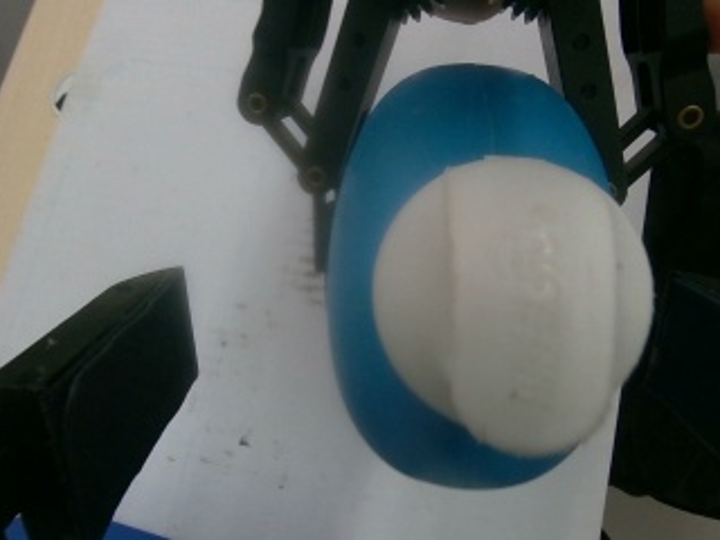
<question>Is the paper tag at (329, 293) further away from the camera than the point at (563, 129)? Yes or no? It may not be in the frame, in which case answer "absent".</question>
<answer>absent</answer>
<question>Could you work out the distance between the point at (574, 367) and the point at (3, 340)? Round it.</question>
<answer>48 cm.</answer>
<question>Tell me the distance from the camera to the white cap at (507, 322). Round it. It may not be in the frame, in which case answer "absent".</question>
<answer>4 cm.</answer>
